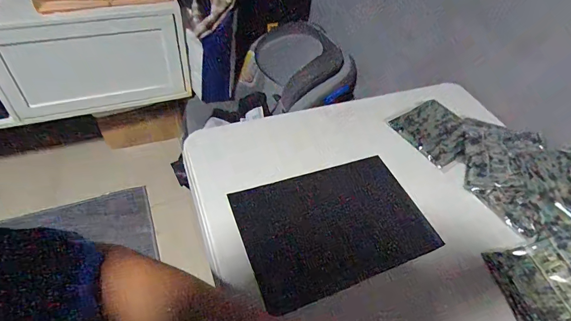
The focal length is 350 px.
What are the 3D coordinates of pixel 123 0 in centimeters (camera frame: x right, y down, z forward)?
(-49.7, -49.0, 105.9)

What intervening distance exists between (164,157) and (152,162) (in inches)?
2.29

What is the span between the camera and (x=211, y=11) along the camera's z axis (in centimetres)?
109.2

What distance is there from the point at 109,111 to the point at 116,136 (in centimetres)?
18.4

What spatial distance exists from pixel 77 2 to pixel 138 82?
0.298 meters

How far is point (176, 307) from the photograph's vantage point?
0.394 meters

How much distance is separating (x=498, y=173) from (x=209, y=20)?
938 mm

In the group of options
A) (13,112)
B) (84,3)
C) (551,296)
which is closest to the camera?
(551,296)

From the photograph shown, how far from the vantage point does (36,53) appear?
107.8 centimetres

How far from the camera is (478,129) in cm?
62.0

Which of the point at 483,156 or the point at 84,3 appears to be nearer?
the point at 483,156

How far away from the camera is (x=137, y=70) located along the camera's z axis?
1230 millimetres

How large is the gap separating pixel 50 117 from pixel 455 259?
1.309m

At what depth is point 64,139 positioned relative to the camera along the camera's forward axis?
138.3cm

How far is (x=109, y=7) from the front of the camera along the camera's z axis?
3.517 ft

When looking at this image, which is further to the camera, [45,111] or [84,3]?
[45,111]

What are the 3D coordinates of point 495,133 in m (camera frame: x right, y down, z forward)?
(0.367, -0.046, 0.604)

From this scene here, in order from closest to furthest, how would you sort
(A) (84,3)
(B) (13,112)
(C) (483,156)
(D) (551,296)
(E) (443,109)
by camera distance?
(D) (551,296) < (C) (483,156) < (E) (443,109) < (A) (84,3) < (B) (13,112)

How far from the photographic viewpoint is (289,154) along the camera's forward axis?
73.7 cm

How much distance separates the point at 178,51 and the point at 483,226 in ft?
3.548

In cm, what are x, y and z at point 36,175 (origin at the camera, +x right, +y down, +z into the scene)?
(-103.6, 6.1, 143.9)

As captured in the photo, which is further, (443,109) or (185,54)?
(185,54)

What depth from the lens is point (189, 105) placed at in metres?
1.412
